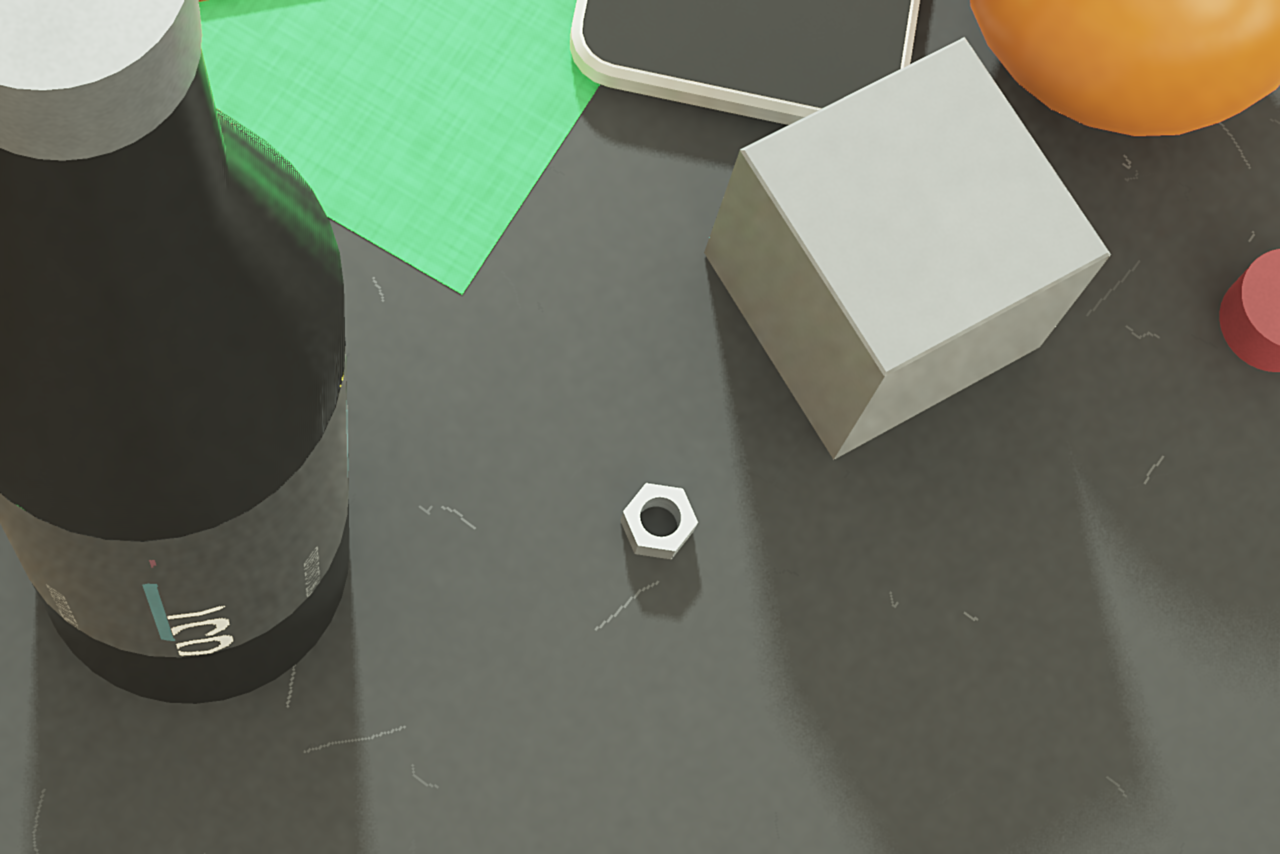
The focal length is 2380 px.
> Report the depth value at the block at pixel (900, 246).
445 mm
> I'm trying to tell which is farther from the camera, point (391, 367) or point (115, 645).
point (391, 367)
> Work out how far point (793, 363) is from the camera's viewpoint.
478 mm
